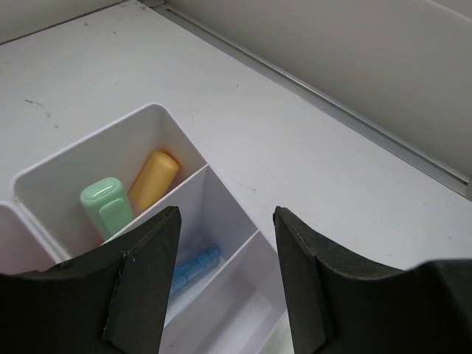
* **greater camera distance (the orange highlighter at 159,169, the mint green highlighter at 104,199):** The orange highlighter.
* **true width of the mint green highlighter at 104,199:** 22 millimeters.
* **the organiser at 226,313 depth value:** 241 millimeters.
